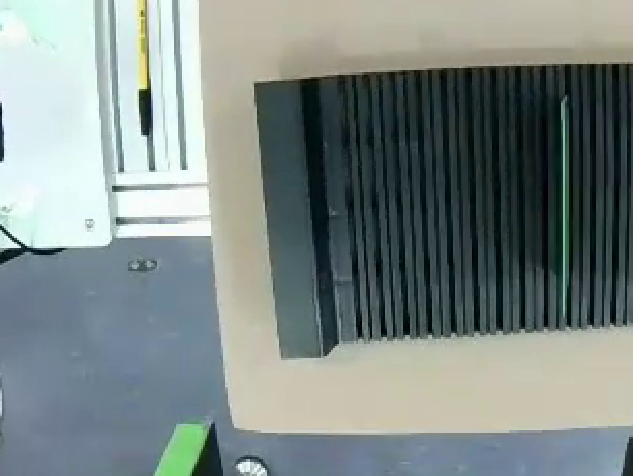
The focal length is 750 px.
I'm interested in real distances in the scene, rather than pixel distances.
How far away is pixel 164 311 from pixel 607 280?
1164mm

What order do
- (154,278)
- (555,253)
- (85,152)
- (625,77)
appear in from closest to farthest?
(625,77), (555,253), (85,152), (154,278)

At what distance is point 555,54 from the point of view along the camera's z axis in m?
0.457

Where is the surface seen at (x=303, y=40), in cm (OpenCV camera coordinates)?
(-1.0, -12.9, 47.4)

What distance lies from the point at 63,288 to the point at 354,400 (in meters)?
1.149

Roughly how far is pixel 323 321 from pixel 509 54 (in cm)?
21.2

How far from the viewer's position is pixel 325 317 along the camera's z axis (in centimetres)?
47.3

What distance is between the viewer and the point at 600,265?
46.5 centimetres

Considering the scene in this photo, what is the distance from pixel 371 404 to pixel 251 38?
0.272 metres

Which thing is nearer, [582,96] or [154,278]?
[582,96]

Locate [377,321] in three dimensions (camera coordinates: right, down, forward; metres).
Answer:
(0.040, 0.056, 0.490)

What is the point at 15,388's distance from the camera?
1601mm

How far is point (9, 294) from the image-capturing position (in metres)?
1.546

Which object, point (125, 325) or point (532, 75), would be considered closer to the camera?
point (532, 75)

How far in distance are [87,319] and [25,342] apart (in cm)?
17.7

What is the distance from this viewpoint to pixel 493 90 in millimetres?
448

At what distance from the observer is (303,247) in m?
0.459

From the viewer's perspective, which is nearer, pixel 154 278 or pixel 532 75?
pixel 532 75

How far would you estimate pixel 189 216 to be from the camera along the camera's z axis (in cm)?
65.5

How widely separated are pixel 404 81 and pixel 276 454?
4.121 ft

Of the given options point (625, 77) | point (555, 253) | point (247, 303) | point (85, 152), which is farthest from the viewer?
point (85, 152)

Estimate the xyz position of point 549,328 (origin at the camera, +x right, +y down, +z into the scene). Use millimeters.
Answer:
(157, 62, 481)

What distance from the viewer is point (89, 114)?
2.051 feet
